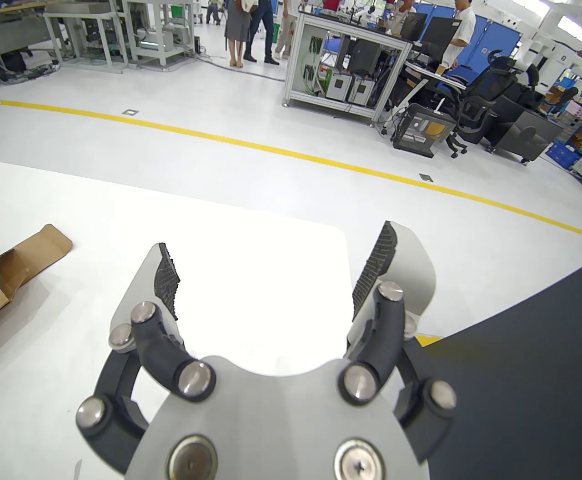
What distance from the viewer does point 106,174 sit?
1.470m

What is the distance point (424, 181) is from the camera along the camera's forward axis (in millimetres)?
2009

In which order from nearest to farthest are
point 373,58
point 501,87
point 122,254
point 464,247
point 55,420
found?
point 55,420, point 122,254, point 464,247, point 501,87, point 373,58

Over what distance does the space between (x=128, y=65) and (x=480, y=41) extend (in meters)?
7.847

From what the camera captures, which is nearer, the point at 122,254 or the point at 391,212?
the point at 122,254

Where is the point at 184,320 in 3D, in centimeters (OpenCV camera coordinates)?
(-13.1, 11.7, 30.1)

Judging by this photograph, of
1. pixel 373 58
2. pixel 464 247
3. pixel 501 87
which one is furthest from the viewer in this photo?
pixel 373 58

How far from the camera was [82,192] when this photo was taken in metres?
0.428

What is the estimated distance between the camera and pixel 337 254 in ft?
1.355

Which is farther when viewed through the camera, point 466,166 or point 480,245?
point 466,166

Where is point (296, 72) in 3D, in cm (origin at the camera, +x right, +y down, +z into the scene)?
(20.2, -187.7, 245.0)

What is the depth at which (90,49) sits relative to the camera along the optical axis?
3.094 m

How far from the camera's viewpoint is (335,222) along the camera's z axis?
1.459m

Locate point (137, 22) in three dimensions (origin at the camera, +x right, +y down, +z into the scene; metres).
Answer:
(-2.042, -3.093, 2.899)

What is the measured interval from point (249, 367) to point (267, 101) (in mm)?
3017

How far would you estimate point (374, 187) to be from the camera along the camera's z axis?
1797 millimetres

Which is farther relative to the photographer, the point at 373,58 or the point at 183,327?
the point at 373,58

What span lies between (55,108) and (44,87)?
781 millimetres

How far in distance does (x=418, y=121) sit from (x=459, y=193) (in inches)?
34.38

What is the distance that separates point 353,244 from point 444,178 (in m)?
1.581

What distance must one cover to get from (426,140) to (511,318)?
2381mm

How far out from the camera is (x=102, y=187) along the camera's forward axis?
1.451 feet

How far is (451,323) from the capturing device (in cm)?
111.9
